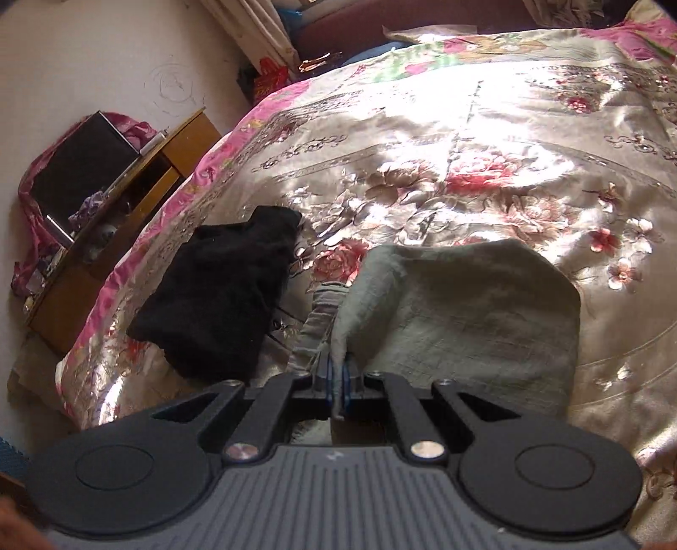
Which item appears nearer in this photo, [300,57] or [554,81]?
[554,81]

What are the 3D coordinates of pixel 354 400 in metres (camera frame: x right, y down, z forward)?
(0.007, 0.036, 0.091)

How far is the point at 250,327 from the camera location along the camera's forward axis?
0.324 metres

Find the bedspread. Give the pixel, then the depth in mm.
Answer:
[423, 148], 447 mm

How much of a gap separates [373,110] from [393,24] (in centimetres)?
158.5

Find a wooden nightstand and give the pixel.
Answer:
(127, 203)

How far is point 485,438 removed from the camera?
2.26 inches

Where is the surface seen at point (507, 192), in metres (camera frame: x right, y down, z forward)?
(0.205, -0.105, 0.318)

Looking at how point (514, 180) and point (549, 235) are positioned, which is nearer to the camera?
point (549, 235)

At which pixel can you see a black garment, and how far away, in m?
[224,295], 0.348 m

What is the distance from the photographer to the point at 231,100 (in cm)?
214.8

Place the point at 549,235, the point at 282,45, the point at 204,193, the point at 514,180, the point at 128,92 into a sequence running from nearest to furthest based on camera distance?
the point at 549,235 → the point at 514,180 → the point at 204,193 → the point at 128,92 → the point at 282,45

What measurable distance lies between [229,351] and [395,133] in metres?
0.452

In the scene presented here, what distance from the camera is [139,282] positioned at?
0.669 metres

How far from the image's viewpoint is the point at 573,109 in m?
0.351

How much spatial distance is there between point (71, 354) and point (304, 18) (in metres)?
2.463

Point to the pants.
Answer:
(465, 305)

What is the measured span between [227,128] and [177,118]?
432 mm

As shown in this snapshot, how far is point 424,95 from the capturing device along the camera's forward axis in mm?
573

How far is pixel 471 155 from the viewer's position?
0.387 metres

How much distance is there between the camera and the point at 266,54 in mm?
1863
